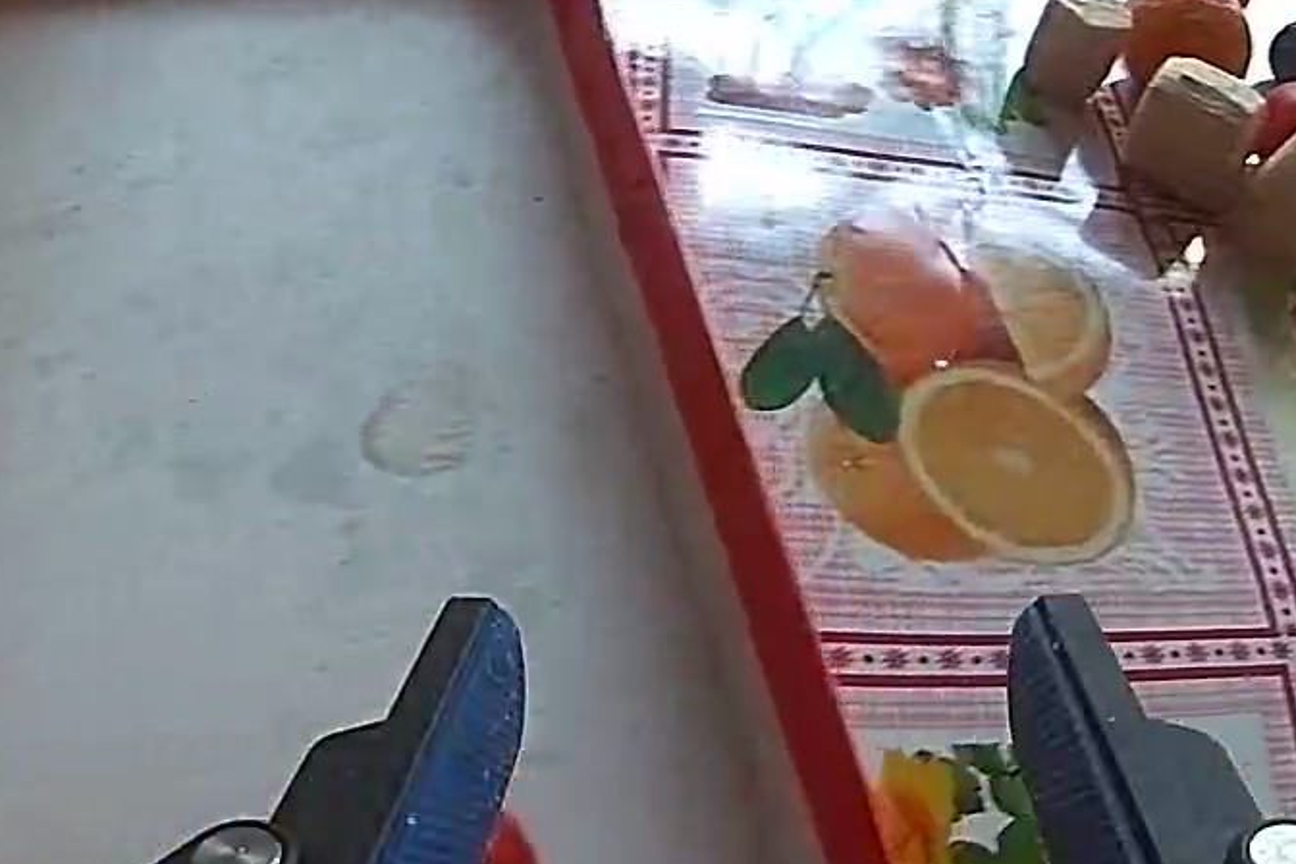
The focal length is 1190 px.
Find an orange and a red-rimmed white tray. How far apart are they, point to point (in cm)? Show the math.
Orange: at (1019, 467), depth ≈ 22.3 cm
Red-rimmed white tray: at (151, 276), depth ≈ 21.1 cm
Gap across the image ≈ 17.2 cm
Depth gap = 22.3 - 21.1 = 1.2 cm
Distance = √(gap across the image² + depth gap²) = √(17.2² + 1.2²) = 17.2 cm
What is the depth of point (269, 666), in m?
0.167
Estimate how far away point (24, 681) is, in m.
0.155
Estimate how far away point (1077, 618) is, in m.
0.107
